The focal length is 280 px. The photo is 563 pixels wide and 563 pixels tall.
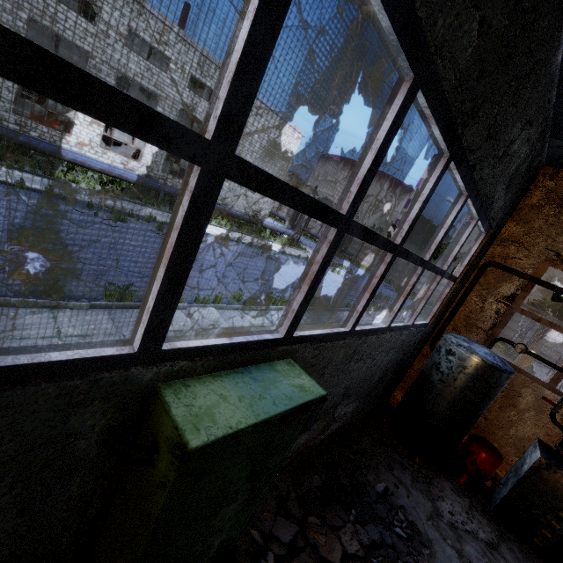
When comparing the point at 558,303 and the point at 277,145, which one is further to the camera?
the point at 558,303

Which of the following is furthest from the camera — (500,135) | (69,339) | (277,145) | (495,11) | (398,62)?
(277,145)

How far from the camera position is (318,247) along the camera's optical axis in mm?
2396

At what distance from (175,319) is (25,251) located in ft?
13.9

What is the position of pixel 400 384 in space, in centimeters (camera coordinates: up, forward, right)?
(-290, 790, 334)

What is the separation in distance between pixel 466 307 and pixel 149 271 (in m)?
9.37

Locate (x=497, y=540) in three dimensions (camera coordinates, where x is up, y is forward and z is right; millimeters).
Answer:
(-4713, 5121, 3929)

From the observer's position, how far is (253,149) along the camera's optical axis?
28.0 m

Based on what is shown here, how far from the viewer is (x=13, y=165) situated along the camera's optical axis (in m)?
13.5

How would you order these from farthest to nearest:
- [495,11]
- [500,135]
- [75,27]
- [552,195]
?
[75,27] → [552,195] → [500,135] → [495,11]

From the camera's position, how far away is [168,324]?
1639 millimetres

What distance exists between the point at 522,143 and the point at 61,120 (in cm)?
2707

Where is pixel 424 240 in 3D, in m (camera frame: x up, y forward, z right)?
(5.54, 38.12, 19.36)

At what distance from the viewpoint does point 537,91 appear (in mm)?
3676

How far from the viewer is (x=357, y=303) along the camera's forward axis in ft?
11.5

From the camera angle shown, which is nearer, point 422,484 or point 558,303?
point 422,484

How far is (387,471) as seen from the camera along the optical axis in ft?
18.1

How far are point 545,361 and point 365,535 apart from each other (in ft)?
16.2

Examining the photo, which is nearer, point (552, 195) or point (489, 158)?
point (489, 158)

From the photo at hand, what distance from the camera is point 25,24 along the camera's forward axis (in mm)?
15359

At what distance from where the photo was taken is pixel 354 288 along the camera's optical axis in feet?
76.0

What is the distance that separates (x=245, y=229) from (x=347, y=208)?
79.3 feet

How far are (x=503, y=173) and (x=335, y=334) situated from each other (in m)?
3.92
